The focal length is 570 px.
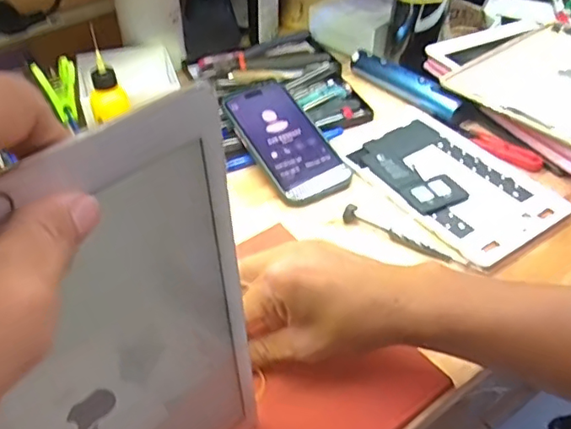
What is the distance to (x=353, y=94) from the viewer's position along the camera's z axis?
2.051 ft

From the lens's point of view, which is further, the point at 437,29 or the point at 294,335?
the point at 437,29

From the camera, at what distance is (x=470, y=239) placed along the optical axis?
48.5cm

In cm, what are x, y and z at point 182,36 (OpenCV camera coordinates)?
(-12.1, -20.8, 66.8)

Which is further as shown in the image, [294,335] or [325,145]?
[325,145]

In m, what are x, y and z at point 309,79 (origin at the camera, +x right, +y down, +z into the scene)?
(0.028, -0.154, 0.653)

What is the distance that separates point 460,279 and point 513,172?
0.23 metres

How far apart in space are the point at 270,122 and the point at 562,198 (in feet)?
0.91

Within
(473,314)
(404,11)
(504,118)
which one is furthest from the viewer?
(404,11)

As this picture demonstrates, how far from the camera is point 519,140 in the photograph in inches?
22.12

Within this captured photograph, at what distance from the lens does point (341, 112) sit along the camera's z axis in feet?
1.96

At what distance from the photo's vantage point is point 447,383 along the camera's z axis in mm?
382

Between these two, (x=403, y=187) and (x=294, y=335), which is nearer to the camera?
(x=294, y=335)

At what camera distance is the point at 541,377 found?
13.37 inches

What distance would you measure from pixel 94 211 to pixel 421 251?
1.109ft

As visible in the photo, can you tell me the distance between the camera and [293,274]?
1.105 feet

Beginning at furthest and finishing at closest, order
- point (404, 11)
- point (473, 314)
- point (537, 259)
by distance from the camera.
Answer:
point (404, 11) > point (537, 259) > point (473, 314)

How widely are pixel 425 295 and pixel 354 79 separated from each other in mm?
376

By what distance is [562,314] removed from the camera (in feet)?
1.06

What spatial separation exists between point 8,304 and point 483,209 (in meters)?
0.45

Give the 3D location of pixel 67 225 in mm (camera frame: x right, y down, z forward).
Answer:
(-64, 3, 165)

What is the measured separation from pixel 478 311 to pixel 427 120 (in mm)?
318

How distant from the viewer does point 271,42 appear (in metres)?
0.71
